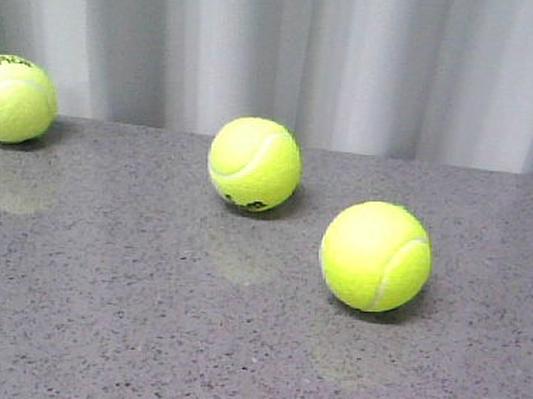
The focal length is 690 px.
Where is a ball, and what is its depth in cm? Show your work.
Location: (9, 96)
Endpoints: (8, 55), (8, 143)
Size in pixels = 143 - 55 = 88 px
Physical size ≈ 6.5 cm
Distance from the camera = focal length * physical size / size in pixels = 690 * 6.5 / 88 = 51.0 cm
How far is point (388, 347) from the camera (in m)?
0.399
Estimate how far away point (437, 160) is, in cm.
65.8
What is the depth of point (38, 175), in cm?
52.4
